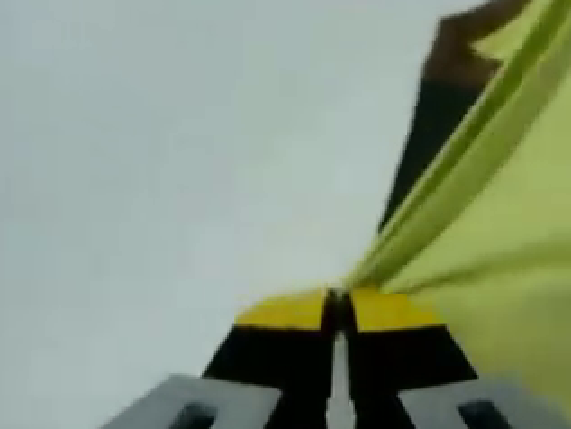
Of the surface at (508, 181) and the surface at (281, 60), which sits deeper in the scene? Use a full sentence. Of the surface at (508, 181) and the surface at (281, 60), the one with the larger depth is the surface at (281, 60).
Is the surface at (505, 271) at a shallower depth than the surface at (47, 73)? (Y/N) Y
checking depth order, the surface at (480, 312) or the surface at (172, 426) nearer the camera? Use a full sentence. Of the two, the surface at (480, 312) and the surface at (172, 426), the one nearest the camera is the surface at (172, 426).
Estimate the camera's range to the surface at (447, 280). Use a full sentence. By my estimate, the surface at (447, 280) is 12.0 centimeters from the camera.
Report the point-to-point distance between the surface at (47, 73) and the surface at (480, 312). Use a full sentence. The surface at (47, 73) and the surface at (480, 312) sit about 29.1 centimeters from each other.
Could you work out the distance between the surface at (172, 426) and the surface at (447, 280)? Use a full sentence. The surface at (172, 426) and the surface at (447, 280) sit about 9.6 centimeters from each other.
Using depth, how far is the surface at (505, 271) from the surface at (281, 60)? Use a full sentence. The distance of the surface at (505, 271) from the surface at (281, 60) is about 14.2 centimeters.
